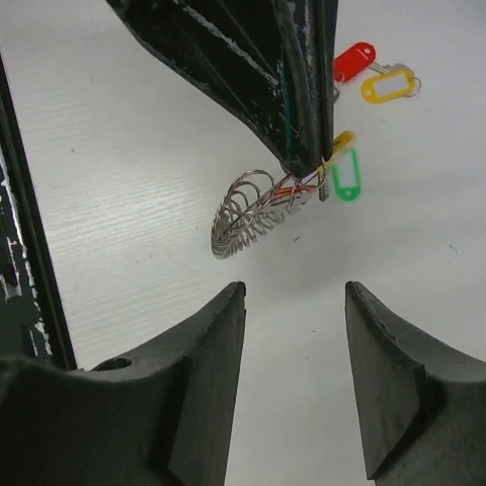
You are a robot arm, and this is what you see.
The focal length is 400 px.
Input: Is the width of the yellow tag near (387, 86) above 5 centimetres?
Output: No
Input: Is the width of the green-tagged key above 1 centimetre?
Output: Yes
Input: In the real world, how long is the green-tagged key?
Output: Roughly 4.1 centimetres
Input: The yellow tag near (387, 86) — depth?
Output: Roughly 34.0 centimetres
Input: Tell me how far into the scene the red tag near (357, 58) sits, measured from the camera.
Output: Roughly 33.6 centimetres
